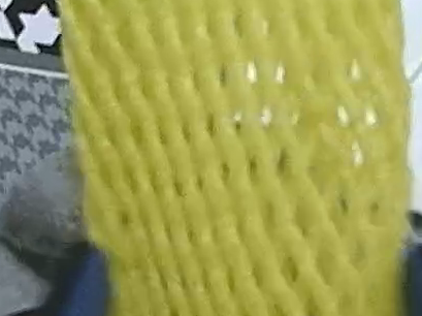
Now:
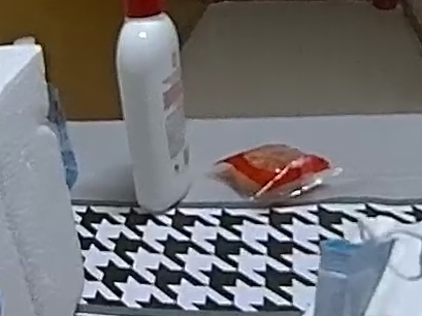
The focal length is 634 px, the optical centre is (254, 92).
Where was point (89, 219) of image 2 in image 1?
out of view
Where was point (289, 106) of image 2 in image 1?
out of view
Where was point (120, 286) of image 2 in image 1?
out of view
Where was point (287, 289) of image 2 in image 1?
hidden
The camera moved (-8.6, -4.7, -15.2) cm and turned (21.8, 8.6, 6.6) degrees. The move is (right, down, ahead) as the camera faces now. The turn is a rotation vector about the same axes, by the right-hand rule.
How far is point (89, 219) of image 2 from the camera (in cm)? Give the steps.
Same point in image 1: out of view, so can't triangulate
Depth ≈ 46.8 cm
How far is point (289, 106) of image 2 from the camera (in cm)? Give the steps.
Same point in image 1: out of view, so can't triangulate
Depth ≈ 251.6 cm
